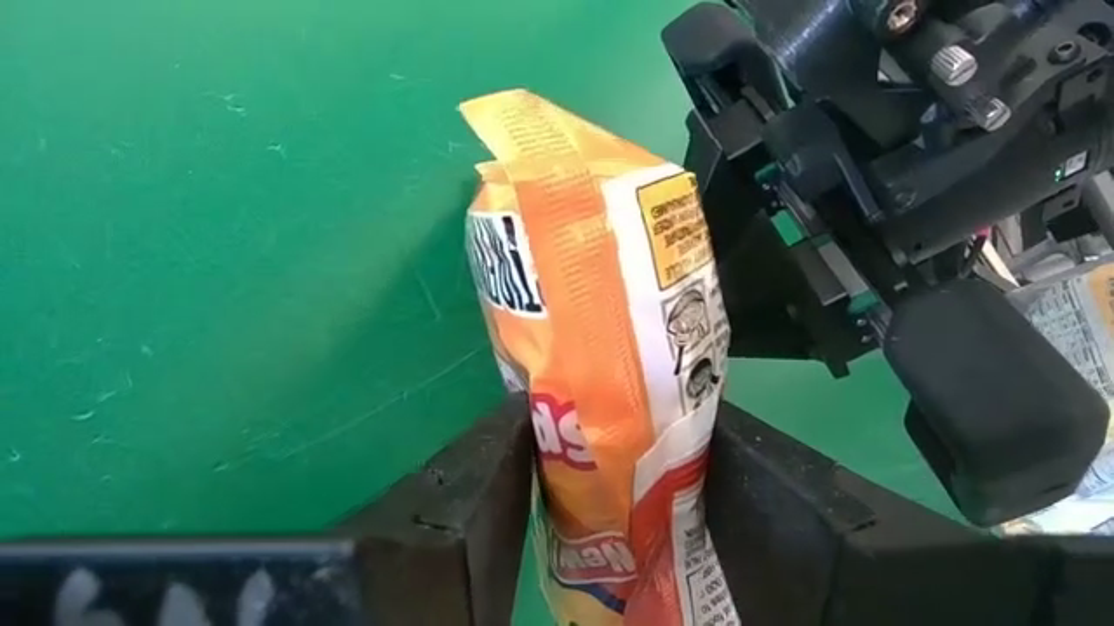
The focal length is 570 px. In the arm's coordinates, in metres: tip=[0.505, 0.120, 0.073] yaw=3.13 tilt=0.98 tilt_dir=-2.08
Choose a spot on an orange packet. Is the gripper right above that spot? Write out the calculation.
Orange packet: pixel (592, 313)
Going straight down, the gripper lands at: (614, 417)
Gap right in the picture ≈ -0.024 m
Gap up in the picture ≈ 0.005 m
Picture right, in the arm's axes = (cos(yaw), sin(yaw)) = (cos(3.13), sin(3.13)) = (-1.000, 0.012)
Picture up, in the arm's axes = (-sin(yaw), cos(yaw)) = (-0.012, -1.000)
Move = gap right × picture right + gap up × picture up = -0.024 × (-1.000, 0.012) + 0.005 × (-0.012, -1.000) = (0.024, -0.005) m
New position = tip + move = (0.505, 0.120) + (0.024, -0.005) = (0.529, 0.115) m
Distance to move = √(0.024² + (-0.005)²) = 0.025 m
Lined up (within 0.02 m)? 0.025 ≥ 0.02, so no
